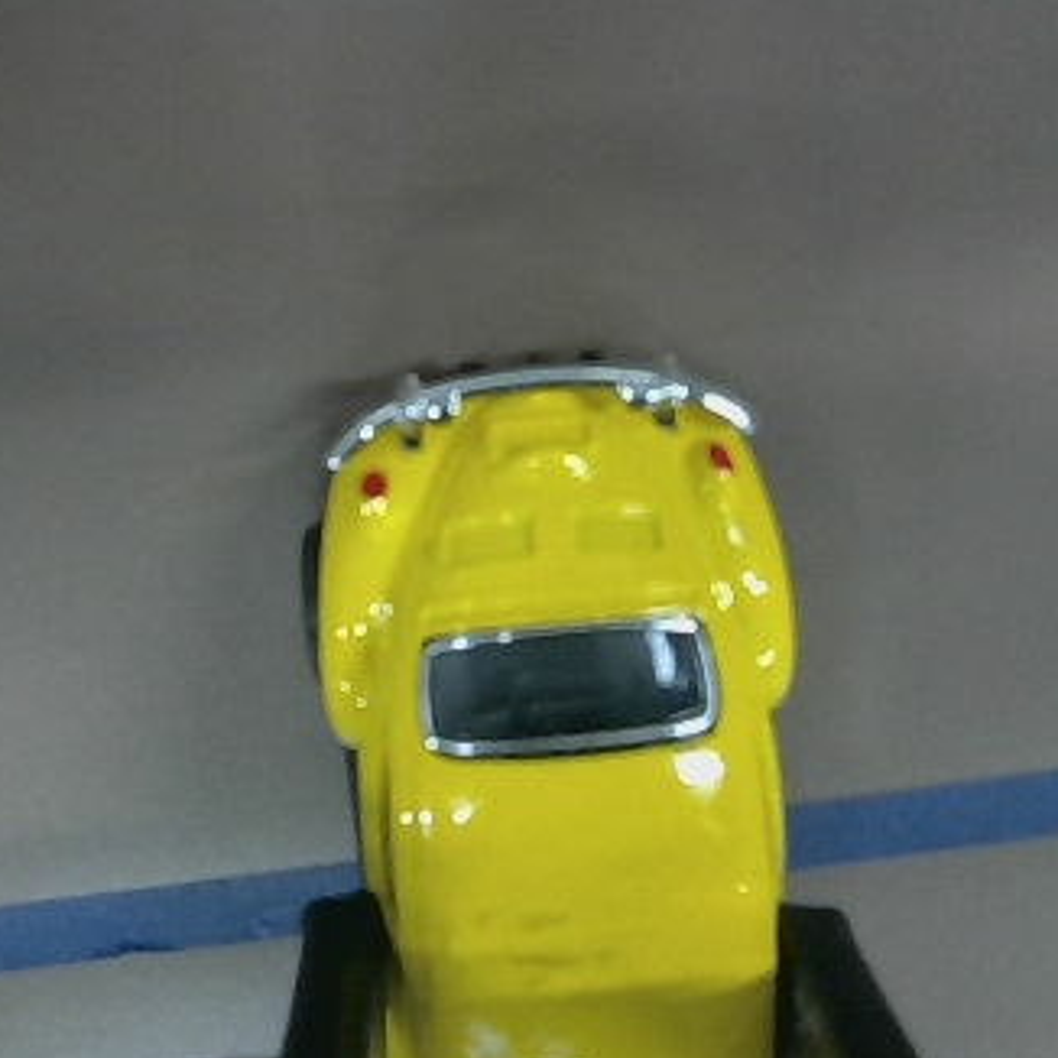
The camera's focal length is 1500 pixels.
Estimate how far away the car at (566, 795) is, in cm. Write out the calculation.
True size ≈ 4.0 cm
Edge pixels: (355, 795), (780, 795)
Size in pixels = 780 − 355 = 425 px
Depth = focal length × true size / size in pixels = 1500 × 4.0 / 425 = 14.1 cm
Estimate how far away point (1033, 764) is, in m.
0.18
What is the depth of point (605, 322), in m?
0.15
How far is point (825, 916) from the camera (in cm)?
15.3
